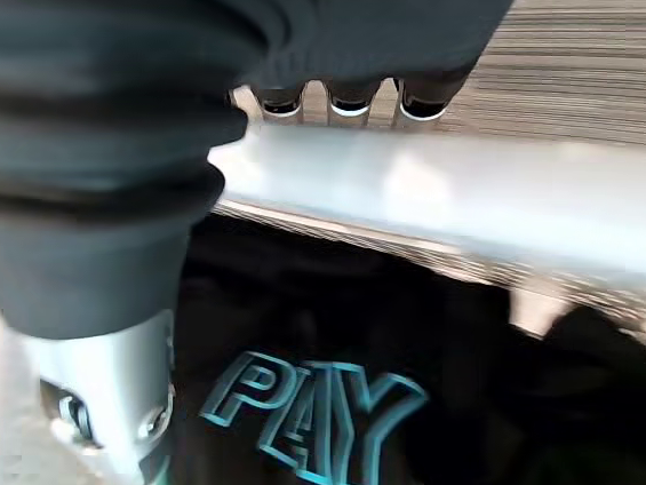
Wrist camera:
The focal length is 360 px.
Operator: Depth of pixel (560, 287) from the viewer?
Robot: Roughly 10.8 centimetres from the viewpoint.
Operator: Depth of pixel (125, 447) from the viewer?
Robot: Roughly 7.1 centimetres from the viewpoint.
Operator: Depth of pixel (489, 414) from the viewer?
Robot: Roughly 13.9 centimetres from the viewpoint.
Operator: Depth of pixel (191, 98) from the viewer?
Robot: Roughly 4.9 centimetres from the viewpoint.
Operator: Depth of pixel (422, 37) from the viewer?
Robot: Roughly 7.0 centimetres from the viewpoint.
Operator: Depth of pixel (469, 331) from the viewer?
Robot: Roughly 16.1 centimetres from the viewpoint.
